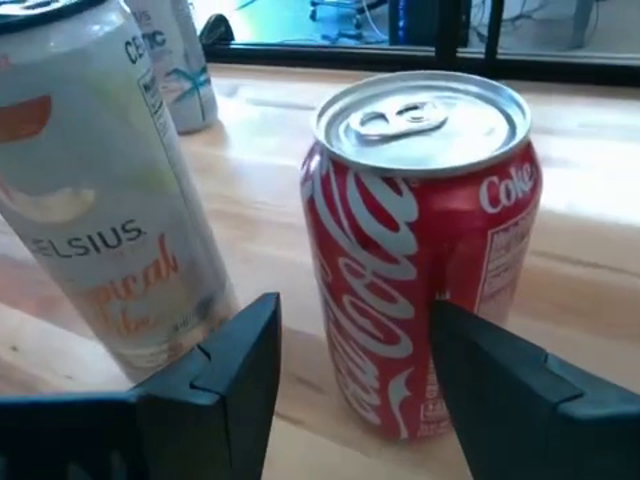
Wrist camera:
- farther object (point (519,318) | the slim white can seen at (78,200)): Point (519,318).
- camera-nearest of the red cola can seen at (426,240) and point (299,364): The red cola can seen at (426,240).
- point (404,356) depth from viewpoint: 12.5 centimetres.
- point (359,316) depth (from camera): 11.9 centimetres.
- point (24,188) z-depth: 11.1 centimetres.
